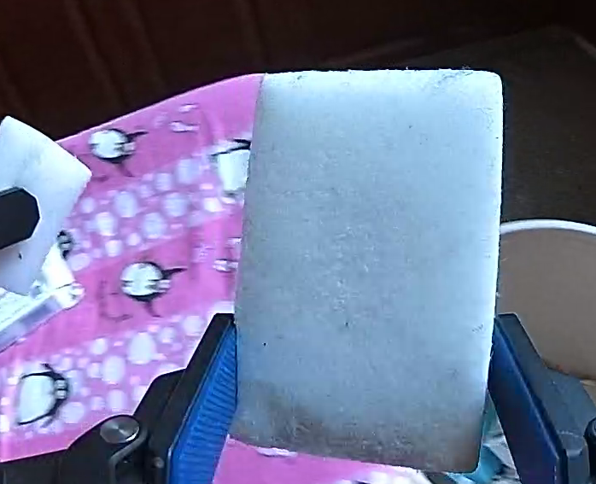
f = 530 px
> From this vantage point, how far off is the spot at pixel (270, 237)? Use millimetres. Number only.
111
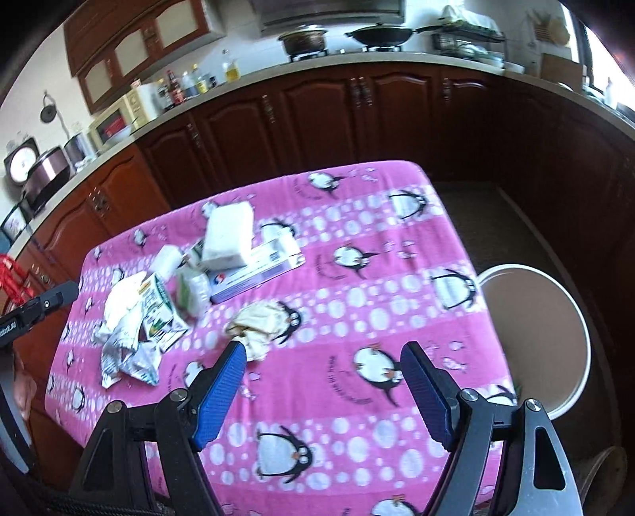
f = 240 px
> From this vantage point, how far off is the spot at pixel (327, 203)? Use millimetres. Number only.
347
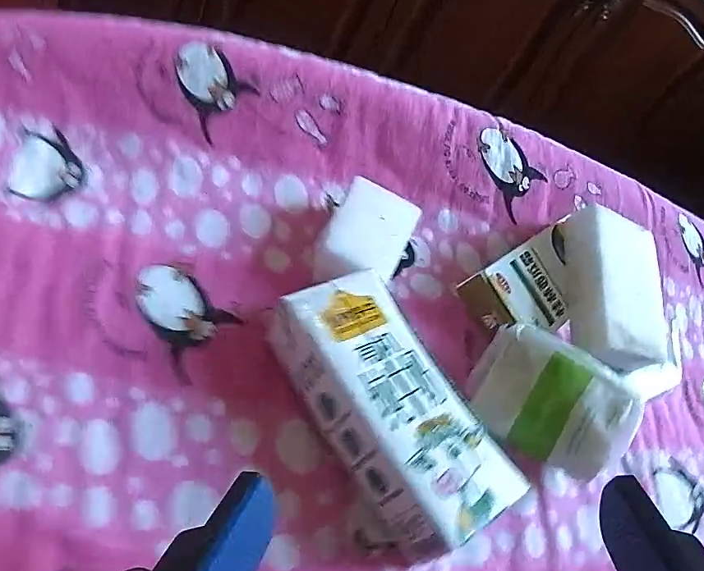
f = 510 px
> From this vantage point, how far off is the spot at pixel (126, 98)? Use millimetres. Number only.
264
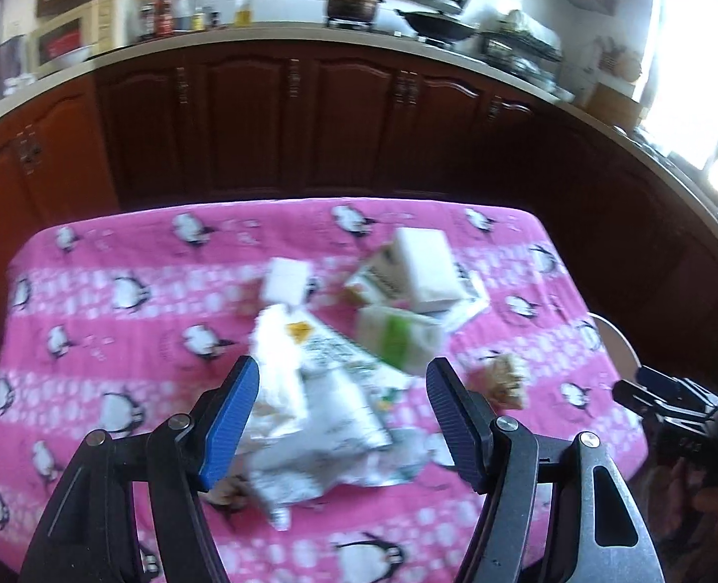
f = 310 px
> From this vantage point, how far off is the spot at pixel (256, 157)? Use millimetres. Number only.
1077
